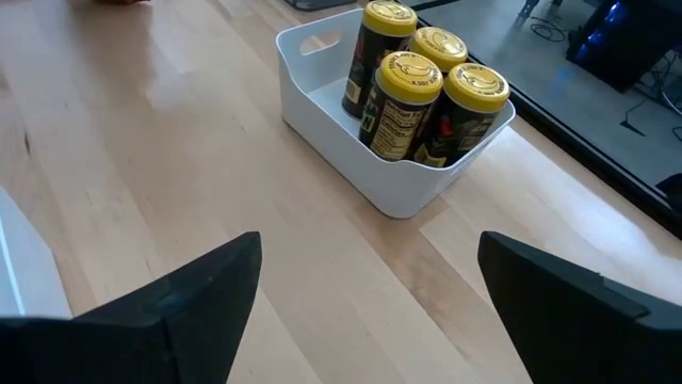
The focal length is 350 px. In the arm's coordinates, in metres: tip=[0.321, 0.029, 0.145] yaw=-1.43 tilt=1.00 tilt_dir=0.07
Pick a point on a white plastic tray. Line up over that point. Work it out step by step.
White plastic tray: at (401, 185)
Spot straight below the gripper: (328, 356)
Offset right in the picture ~ 0.050 m
Offset up in the picture ~ 0.115 m
Picture right, in the arm's axes = (cos(yaw), sin(yaw)) = (cos(-1.43), sin(-1.43)) = (0.140, -0.990)
Picture up, in the arm's axes = (-sin(yaw), cos(yaw)) = (0.990, 0.140)
Move = offset right * picture right + offset up * picture up = 0.050 * (0.140, -0.990) + 0.115 * (0.990, 0.140) = (0.121, -0.033) m
Goal = tip + move = (0.321, 0.029) + (0.121, -0.033) = (0.442, -0.004) m
Length of the move = sqrt(0.121**2 + (-0.033)**2) = 0.125 m
Already lined up (within 0.02 m)? 0.125 >= 0.02, so no
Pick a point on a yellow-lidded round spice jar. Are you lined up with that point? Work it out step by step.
Yellow-lidded round spice jar: at (472, 100)
Spot straight below the gripper: (328, 356)
Offset right in the picture ~ 0.093 m
Offset up in the picture ~ 0.156 m
Picture right, in the arm's axes = (cos(yaw), sin(yaw)) = (cos(-1.43), sin(-1.43)) = (0.140, -0.990)
Picture up, in the arm's axes = (-sin(yaw), cos(yaw)) = (0.990, 0.140)
Move = offset right * picture right + offset up * picture up = 0.093 * (0.140, -0.990) + 0.156 * (0.990, 0.140) = (0.167, -0.070) m
Goal = tip + move = (0.321, 0.029) + (0.167, -0.070) = (0.488, -0.041) m
Length of the move = sqrt(0.167**2 + (-0.070)**2) = 0.181 m
Lined up (within 0.02 m)? 0.181 >= 0.02, so no
